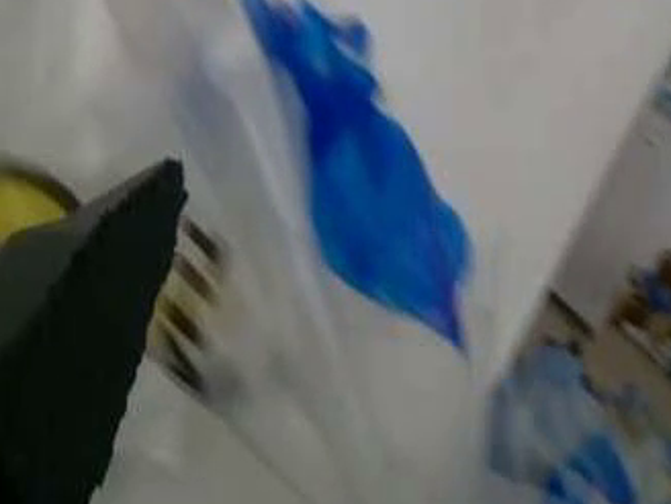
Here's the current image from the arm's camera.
the bag at (346, 162) camera depth = 11 inches.
the spot at (129, 246) camera depth = 4 inches.
the spot at (569, 152) camera depth = 25 inches.
the spot at (561, 146) camera depth = 24 inches.
the spot at (399, 273) camera depth = 11 inches.
the spot at (410, 29) camera depth = 19 inches.
the spot at (133, 310) depth value = 4 inches.
the spot at (359, 232) depth = 11 inches.
